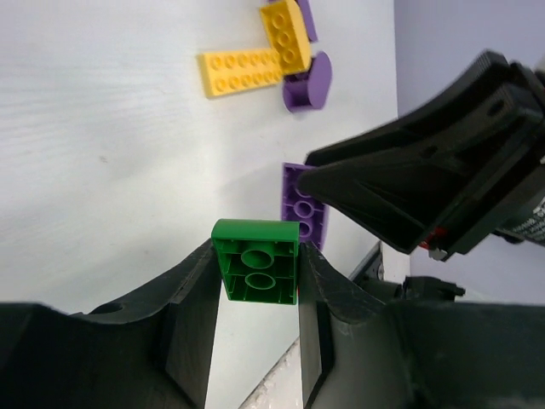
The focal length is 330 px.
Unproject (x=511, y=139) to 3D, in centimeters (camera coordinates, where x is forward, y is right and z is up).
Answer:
(13.9, 10.2, 3.0)

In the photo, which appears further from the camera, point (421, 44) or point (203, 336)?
point (421, 44)

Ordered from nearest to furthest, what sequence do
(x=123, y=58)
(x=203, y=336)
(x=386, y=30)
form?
(x=203, y=336) < (x=123, y=58) < (x=386, y=30)

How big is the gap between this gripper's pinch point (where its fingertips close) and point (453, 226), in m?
0.110

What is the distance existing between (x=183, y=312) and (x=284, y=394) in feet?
1.175

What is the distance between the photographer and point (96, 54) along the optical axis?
0.631 feet

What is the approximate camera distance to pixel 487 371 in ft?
0.099

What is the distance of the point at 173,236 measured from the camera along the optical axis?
0.807 ft

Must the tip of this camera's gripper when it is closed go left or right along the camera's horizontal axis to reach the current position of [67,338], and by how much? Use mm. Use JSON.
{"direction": "left", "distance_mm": 21}

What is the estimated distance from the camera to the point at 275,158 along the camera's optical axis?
0.340 meters

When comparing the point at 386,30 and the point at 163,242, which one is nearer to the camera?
the point at 163,242

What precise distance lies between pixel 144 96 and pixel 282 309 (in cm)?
26.0

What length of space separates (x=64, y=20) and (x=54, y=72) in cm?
2.9

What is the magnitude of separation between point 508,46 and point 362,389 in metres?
0.707

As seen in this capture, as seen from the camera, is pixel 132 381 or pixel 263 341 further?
pixel 263 341

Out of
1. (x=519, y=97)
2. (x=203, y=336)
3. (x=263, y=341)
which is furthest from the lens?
(x=263, y=341)

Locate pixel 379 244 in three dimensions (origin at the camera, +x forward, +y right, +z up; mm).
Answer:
(609, 201, -63)

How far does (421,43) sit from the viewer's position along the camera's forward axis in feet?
2.055

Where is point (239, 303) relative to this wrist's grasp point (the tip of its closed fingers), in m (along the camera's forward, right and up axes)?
(0.163, -0.022, -0.071)

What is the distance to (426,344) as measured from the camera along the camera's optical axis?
0.106 feet

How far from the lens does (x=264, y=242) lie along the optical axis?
5.03 inches

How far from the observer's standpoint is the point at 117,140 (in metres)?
0.206

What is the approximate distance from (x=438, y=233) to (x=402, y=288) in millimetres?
361

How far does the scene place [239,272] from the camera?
0.138 m

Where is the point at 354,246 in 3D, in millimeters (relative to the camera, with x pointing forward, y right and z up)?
(525, 134, -58)

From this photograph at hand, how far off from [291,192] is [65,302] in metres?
0.150

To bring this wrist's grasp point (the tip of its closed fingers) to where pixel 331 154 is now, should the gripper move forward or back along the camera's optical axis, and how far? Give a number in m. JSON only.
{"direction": "forward", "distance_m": 0.063}
